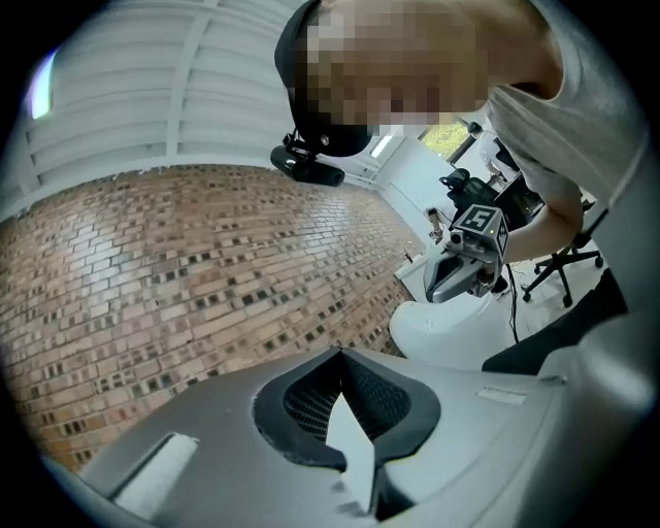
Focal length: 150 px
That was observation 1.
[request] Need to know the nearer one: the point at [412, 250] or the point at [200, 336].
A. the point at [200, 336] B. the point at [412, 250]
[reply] A. the point at [200, 336]
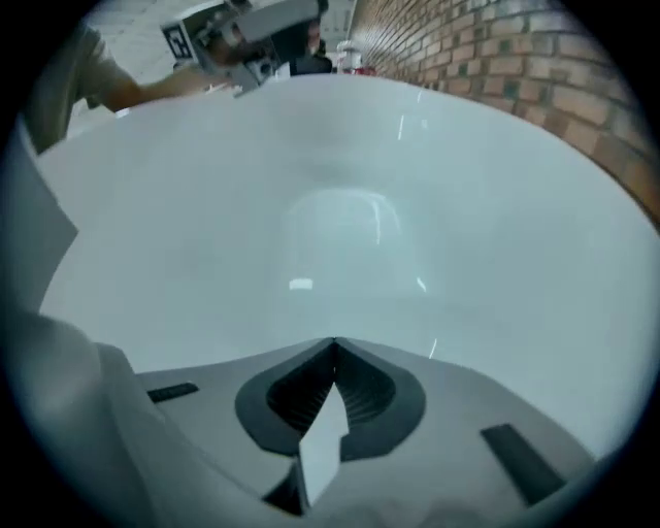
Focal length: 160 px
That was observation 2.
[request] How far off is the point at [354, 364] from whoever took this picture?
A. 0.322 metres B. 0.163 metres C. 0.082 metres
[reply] C. 0.082 metres
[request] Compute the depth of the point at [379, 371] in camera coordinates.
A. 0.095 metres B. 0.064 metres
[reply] B. 0.064 metres
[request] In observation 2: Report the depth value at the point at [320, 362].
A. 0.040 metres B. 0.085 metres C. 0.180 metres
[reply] B. 0.085 metres
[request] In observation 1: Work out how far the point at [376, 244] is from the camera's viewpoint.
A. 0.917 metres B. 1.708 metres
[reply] B. 1.708 metres
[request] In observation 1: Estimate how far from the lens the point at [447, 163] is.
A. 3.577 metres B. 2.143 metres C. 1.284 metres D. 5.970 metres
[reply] B. 2.143 metres
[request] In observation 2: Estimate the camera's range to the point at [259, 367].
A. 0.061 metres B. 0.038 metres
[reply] A. 0.061 metres
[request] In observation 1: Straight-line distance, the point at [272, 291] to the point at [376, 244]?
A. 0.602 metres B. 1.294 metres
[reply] B. 1.294 metres
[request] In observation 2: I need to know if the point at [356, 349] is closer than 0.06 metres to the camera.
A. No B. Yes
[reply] A. No
